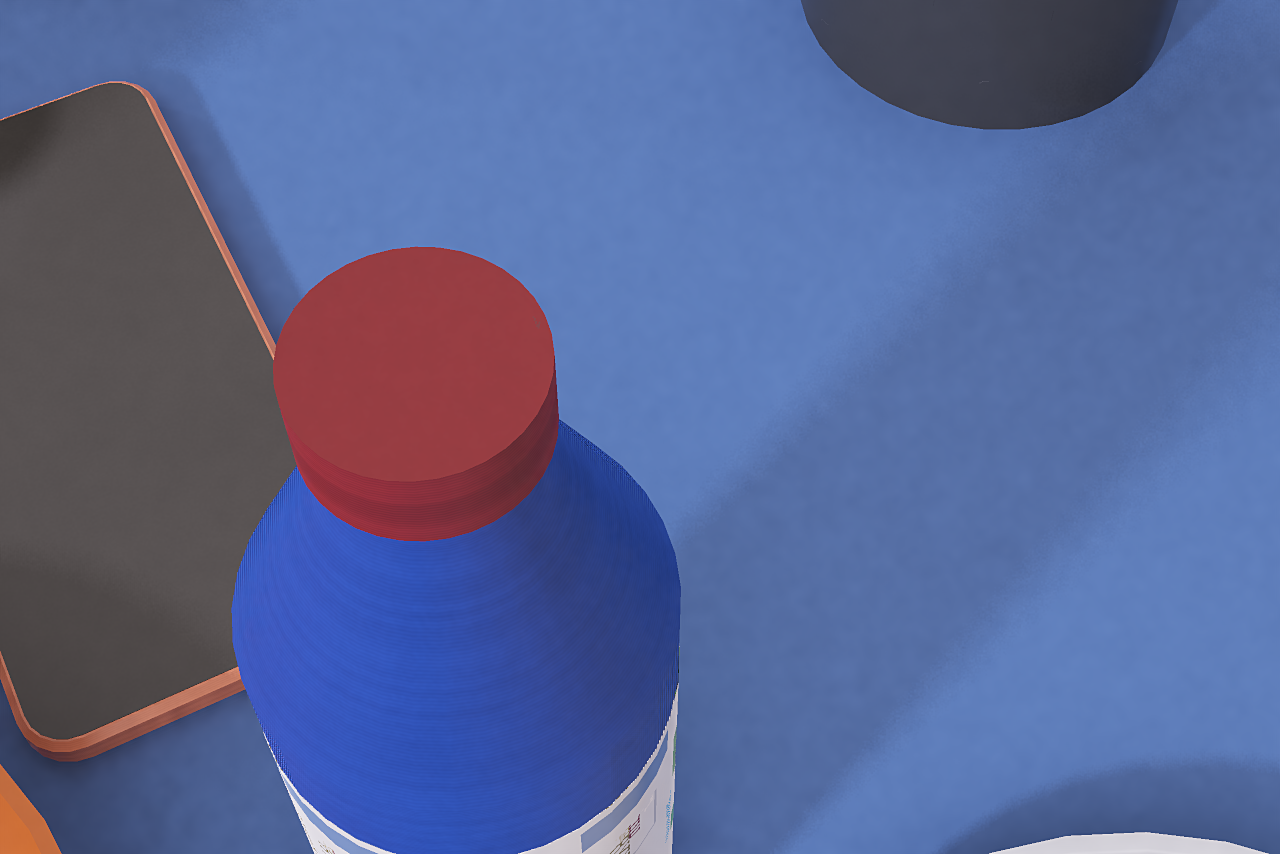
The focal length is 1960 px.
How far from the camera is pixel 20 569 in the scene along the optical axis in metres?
0.40

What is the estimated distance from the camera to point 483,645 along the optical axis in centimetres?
22.8

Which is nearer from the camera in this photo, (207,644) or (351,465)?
(351,465)

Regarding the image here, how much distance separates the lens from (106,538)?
40.0 centimetres

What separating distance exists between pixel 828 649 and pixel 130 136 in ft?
0.66

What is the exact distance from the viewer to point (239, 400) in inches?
16.44

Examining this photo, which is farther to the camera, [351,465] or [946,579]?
[946,579]

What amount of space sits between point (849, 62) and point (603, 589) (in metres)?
0.26

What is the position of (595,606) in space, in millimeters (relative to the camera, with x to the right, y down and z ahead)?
(-5, 22, 236)

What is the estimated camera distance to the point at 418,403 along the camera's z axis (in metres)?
0.21

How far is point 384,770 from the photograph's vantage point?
239 mm

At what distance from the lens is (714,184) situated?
0.46 m

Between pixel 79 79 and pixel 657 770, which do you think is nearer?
pixel 657 770

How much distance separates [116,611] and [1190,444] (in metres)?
0.23

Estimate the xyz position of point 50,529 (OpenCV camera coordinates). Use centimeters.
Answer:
(-12.1, 2.1, 40.1)

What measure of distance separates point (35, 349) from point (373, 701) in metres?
0.22

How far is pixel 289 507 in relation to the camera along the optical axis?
9.24 inches
